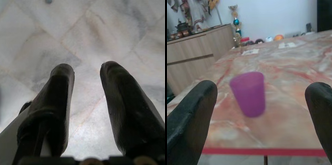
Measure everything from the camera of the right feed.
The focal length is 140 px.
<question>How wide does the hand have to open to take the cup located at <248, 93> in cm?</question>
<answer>about 6.2 centimeters</answer>
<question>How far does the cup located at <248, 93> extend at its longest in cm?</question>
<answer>about 9.4 centimeters</answer>
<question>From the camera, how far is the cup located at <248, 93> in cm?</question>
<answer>about 25.3 centimeters</answer>
